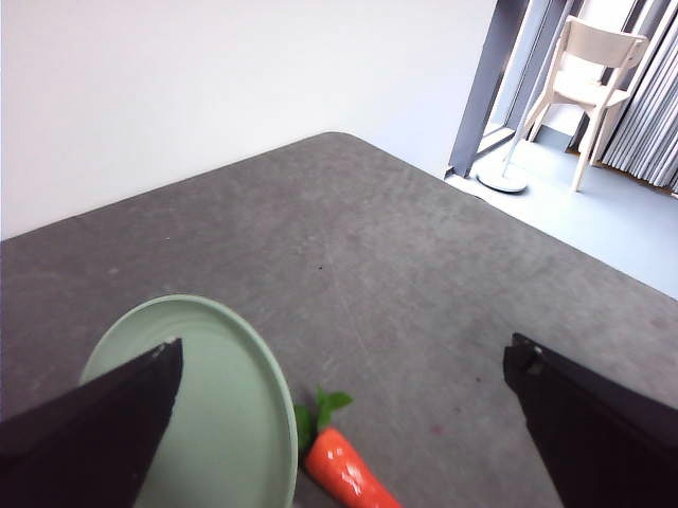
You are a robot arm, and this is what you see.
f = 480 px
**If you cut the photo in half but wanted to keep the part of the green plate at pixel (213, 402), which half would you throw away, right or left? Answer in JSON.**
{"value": "right"}

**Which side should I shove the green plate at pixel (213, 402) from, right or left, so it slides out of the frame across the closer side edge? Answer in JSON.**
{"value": "right"}

